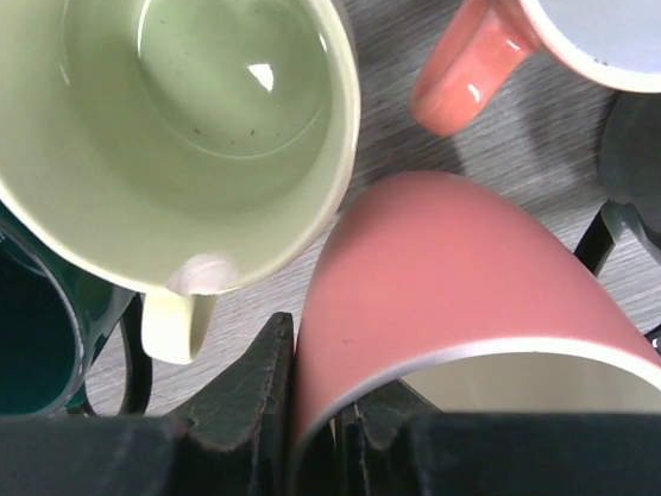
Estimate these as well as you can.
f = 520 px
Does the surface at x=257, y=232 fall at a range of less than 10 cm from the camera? No.
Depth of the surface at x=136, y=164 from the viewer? About 16.2 cm.
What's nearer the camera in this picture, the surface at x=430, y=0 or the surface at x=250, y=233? The surface at x=250, y=233.
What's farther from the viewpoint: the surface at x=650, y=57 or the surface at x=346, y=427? The surface at x=650, y=57.
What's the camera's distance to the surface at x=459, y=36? About 13.2 cm.
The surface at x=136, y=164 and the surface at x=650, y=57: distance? About 13.9 cm.
